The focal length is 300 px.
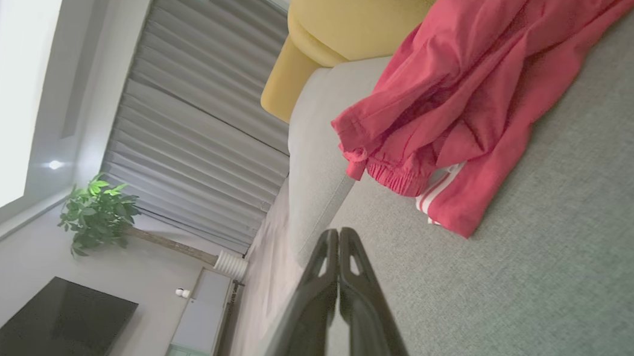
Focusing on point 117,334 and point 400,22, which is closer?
point 400,22

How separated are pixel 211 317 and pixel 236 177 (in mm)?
1923

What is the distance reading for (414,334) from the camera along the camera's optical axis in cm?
18.6

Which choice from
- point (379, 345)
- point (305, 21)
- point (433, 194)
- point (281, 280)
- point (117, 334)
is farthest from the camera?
point (117, 334)

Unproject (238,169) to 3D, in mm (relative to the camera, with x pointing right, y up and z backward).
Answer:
(-1035, 102, -4047)

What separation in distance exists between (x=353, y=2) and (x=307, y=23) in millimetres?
729

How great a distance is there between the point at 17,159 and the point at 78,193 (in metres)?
0.570

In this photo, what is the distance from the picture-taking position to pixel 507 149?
0.582 ft

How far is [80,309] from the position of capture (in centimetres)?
240.5

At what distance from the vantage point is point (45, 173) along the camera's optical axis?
326.5 centimetres

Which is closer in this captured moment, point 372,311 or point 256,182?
point 372,311

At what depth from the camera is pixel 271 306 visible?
1931 millimetres

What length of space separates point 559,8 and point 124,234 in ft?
13.155

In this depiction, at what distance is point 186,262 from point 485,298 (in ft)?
13.156

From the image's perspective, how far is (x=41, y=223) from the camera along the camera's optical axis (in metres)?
3.114

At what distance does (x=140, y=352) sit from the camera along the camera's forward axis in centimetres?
241.2

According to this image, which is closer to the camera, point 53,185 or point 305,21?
point 305,21

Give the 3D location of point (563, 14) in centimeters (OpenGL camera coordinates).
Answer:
(14.0, 9.4, -16.7)

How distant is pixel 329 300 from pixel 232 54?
156.28 inches

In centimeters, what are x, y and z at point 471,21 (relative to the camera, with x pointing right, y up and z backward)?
(9.4, 9.5, -18.5)

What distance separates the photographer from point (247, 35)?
3602mm

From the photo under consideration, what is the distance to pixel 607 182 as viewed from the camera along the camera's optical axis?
0.129m

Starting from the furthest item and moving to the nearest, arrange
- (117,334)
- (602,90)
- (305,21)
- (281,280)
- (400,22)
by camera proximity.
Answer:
1. (117,334)
2. (281,280)
3. (305,21)
4. (400,22)
5. (602,90)
